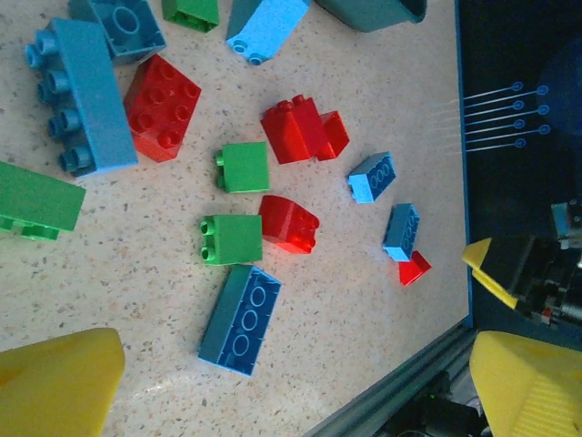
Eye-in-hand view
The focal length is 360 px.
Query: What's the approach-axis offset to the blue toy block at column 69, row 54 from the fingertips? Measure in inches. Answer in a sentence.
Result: Counting only the direction the gripper points, the blue toy block at column 69, row 54 is ahead of the jaw tips by 4 inches.
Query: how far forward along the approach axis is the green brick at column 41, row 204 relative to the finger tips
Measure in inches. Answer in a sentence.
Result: The green brick at column 41, row 204 lies ahead of the gripper tips, along the gripper axis, by 2 inches.
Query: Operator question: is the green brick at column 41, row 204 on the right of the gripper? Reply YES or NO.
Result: NO.
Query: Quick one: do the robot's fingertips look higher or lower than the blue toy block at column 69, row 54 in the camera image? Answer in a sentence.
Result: The robot's fingertips are lower in the camera image.
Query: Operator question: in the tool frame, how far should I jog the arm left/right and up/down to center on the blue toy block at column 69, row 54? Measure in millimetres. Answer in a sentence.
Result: In gripper coordinates, pointing the fingers straight at the blue toy block at column 69, row 54 calls for a shift of 95 millimetres to the left and 67 millimetres up.
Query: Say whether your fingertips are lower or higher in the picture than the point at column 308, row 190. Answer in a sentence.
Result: In the picture, the fingertips appear lower than the point at column 308, row 190.
